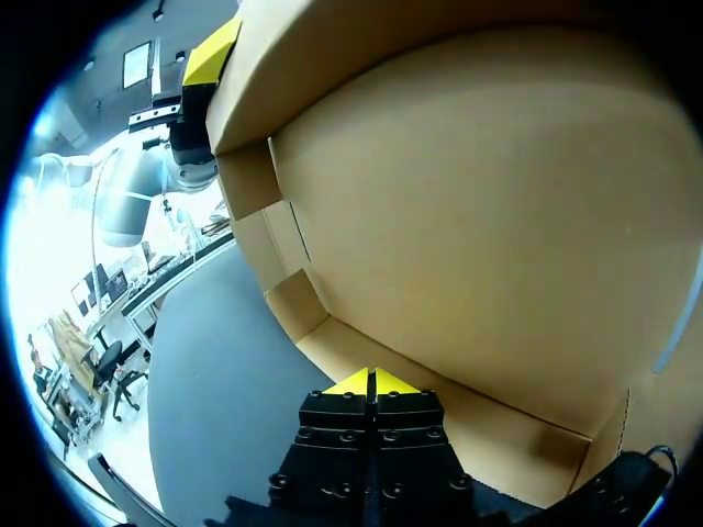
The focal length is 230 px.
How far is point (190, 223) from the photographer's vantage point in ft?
3.175

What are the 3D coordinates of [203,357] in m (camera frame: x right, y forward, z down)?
(-0.156, 0.169, 0.071)

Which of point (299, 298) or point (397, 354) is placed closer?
point (397, 354)

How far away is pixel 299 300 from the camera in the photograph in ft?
0.551

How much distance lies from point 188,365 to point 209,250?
112.5 centimetres

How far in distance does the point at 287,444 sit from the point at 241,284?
257mm

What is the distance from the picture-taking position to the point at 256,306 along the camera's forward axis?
226 millimetres

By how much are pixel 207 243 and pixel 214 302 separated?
1.080 meters

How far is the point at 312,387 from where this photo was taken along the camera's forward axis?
0.405 feet

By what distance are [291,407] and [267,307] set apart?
5.04 inches

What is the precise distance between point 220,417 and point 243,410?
2.0cm

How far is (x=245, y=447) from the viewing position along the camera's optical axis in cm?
9.0

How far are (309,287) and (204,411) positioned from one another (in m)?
0.128

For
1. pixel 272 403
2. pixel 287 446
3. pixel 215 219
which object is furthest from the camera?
pixel 215 219

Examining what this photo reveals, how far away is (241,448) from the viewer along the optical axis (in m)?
0.089

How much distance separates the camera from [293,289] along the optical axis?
6.55 inches

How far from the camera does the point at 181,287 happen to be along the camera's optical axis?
15.98 inches

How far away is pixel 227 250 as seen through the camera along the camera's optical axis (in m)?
0.534

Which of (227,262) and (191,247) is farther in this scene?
(191,247)

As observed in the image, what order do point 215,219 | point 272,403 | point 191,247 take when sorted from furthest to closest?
point 215,219
point 191,247
point 272,403

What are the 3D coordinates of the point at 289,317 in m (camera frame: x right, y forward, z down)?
(-0.057, 0.160, 0.026)

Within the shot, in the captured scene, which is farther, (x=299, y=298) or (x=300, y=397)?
(x=299, y=298)

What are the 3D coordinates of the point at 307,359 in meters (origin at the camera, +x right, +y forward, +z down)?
(-0.041, 0.146, 0.052)
